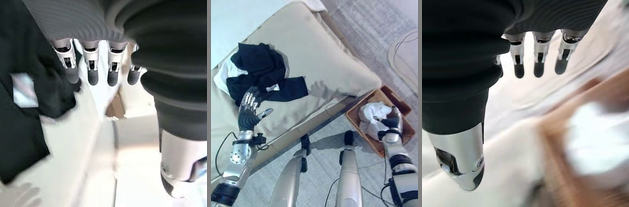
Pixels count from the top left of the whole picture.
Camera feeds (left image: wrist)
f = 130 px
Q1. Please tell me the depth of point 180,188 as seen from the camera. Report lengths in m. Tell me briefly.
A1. I'd estimate 0.092 m.

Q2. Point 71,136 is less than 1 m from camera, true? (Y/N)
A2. Y.

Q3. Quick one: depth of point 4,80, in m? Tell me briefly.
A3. 0.276 m or so.

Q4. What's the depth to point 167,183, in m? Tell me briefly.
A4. 0.096 m or so.

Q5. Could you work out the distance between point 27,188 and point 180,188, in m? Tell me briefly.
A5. Looks like 0.335 m.

